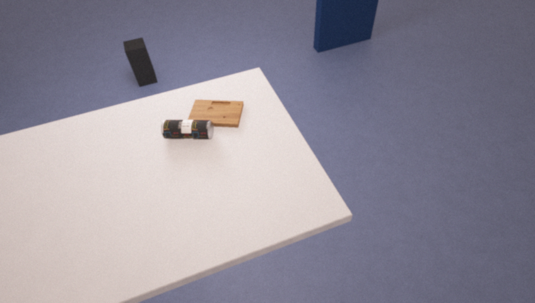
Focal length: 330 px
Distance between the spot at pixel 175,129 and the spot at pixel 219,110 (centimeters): 14.9
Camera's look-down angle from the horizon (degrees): 49
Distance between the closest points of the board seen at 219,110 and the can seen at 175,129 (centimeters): 1.4
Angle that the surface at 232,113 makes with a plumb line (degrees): 90
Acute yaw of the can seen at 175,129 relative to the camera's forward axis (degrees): 83
